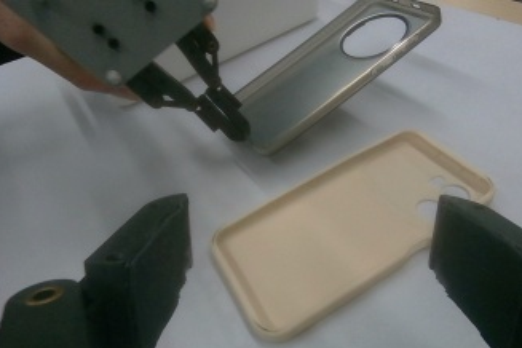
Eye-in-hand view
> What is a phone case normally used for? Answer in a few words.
Protecting a phone
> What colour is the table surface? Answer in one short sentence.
The table surface is white.
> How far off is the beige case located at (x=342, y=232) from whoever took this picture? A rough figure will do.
216 millimetres
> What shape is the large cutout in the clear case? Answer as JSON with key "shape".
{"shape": "round"}
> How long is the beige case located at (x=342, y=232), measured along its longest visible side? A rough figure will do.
171 millimetres
